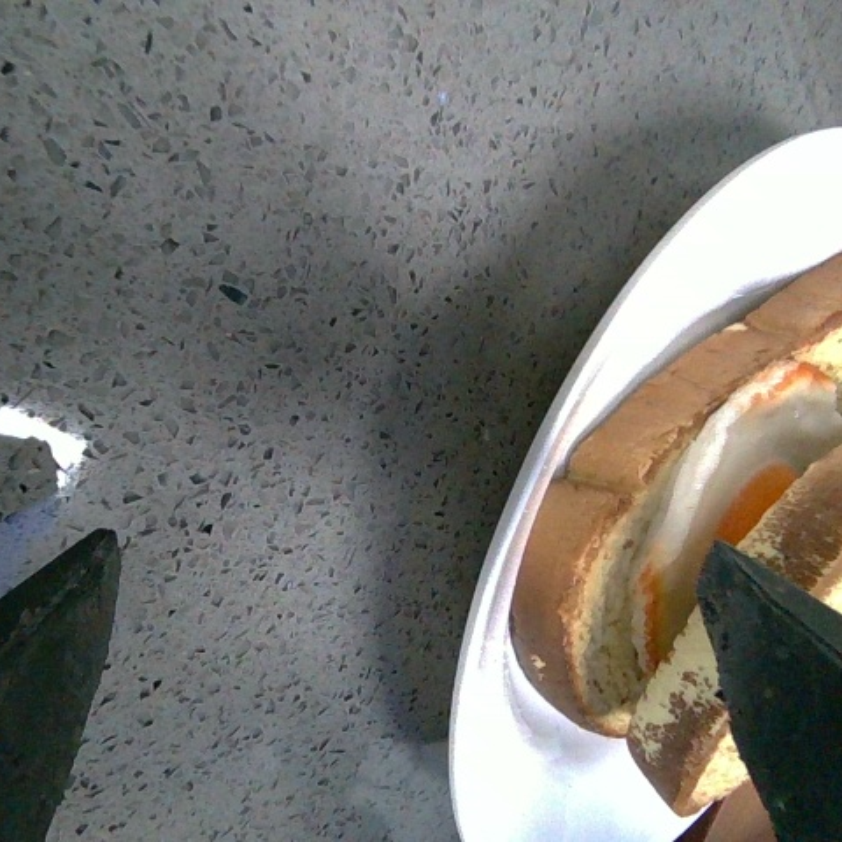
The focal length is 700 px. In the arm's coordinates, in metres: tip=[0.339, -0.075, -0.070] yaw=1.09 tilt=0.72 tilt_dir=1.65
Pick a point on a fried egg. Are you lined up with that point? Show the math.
Fried egg: at (735, 483)
Where the gripper would land if lowered straight down: (262, 514)
Error right in the image ≈ 0.116 m
Error up in the image ≈ -0.002 m
Image right, in the arm's axes = (cos(yaw), sin(yaw)) = (cos(1.09), sin(1.09)) = (0.462, 0.887)
Image up, in the arm's axes = (-sin(yaw), cos(yaw)) = (-0.887, 0.462)
Move = error right × image right + error up × image up = 0.116 × (0.462, 0.887) + (-0.002) × (-0.887, 0.462) = (0.055, 0.102) m
New position = tip + move = (0.339, -0.075) + (0.055, 0.102) = (0.394, 0.027) m
Length of the move = √(0.055² + 0.102²) = 0.116 m
Lined up (within 0.02 m)? 0.116 ≥ 0.02, so no
